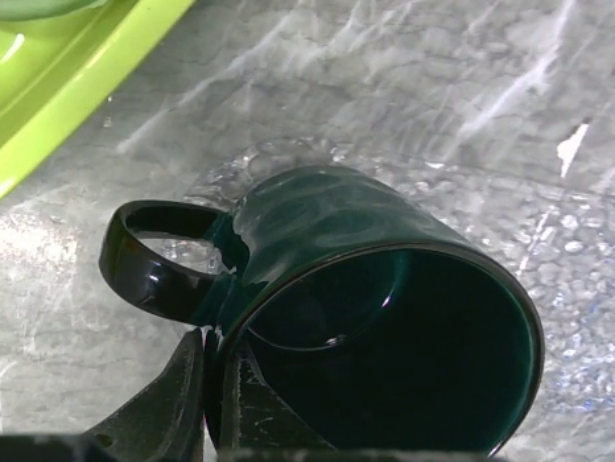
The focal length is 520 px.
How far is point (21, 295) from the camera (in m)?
0.21
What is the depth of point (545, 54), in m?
0.21
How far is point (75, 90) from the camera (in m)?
0.11
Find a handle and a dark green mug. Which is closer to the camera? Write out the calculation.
Handle: at (159, 285), depth ~ 13.2 cm
Dark green mug: at (399, 341), depth ~ 19.4 cm
Depths: 13.2 < 19.4
Closer to the camera: handle
